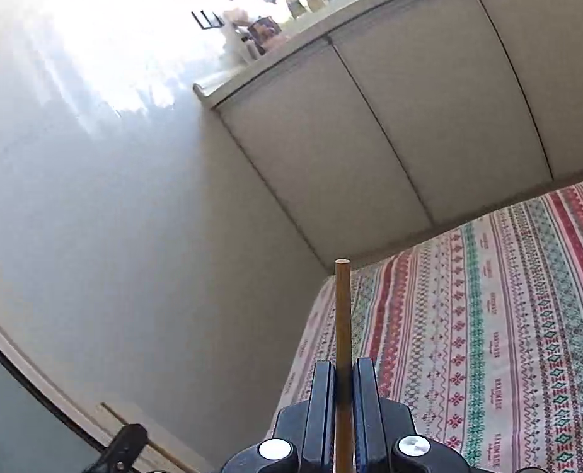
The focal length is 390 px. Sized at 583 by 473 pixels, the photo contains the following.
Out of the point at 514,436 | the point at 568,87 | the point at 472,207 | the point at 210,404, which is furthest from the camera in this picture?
the point at 472,207

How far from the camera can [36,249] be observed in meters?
0.550

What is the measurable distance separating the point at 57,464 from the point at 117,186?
0.552 m

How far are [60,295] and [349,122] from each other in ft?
2.761

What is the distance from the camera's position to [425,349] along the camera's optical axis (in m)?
0.470

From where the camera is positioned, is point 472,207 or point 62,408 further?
point 472,207

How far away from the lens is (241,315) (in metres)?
0.916

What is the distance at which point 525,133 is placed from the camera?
90.6 centimetres

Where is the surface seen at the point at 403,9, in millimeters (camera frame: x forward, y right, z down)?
(843, 262, -592)

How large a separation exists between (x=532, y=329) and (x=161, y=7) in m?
1.335

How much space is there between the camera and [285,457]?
0.079 m

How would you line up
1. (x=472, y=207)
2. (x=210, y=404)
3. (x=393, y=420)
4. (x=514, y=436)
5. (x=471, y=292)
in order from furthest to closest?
(x=472, y=207) > (x=210, y=404) > (x=471, y=292) > (x=514, y=436) > (x=393, y=420)

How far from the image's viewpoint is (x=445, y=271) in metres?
0.570

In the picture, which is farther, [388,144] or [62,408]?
[388,144]

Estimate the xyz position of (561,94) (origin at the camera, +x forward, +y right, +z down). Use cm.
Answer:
(81.2, 71.0, -41.1)

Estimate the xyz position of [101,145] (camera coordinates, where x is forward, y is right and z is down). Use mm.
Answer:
(744, -409, -199)

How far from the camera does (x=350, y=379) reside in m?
0.114

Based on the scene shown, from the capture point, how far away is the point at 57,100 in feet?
2.209

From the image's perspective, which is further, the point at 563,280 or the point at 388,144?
the point at 388,144

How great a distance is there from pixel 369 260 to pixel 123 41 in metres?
1.035

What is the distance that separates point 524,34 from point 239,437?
1193 millimetres

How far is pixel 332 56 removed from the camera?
3.163 ft

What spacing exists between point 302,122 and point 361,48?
0.274 meters
